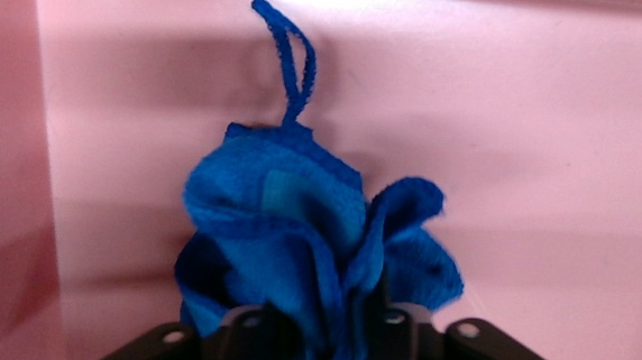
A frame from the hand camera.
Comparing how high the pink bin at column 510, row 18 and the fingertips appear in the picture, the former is higher.
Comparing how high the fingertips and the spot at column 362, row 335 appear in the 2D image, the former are higher.
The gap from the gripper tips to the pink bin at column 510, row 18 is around 12.4 centimetres.
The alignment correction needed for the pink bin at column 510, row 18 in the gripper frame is 6.9 centimetres right and 10.1 centimetres up.
